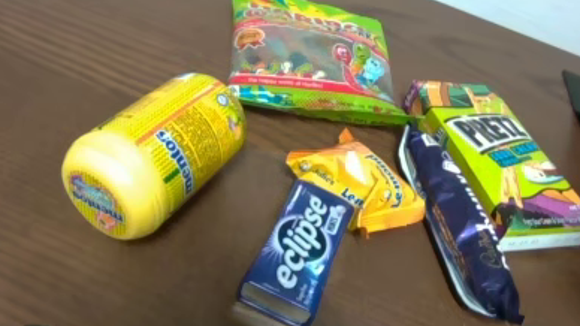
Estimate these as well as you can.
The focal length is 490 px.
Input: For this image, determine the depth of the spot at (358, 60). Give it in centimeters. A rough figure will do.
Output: 39
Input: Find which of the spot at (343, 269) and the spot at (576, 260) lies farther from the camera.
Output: spot at (576, 260)
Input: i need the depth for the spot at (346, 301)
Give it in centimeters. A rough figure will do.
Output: 26
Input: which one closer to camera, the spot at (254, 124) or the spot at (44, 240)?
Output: spot at (44, 240)
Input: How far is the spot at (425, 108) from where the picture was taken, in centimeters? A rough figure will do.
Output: 37
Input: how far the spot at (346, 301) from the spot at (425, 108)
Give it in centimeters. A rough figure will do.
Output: 18
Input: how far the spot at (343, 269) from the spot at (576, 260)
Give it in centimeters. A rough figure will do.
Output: 18
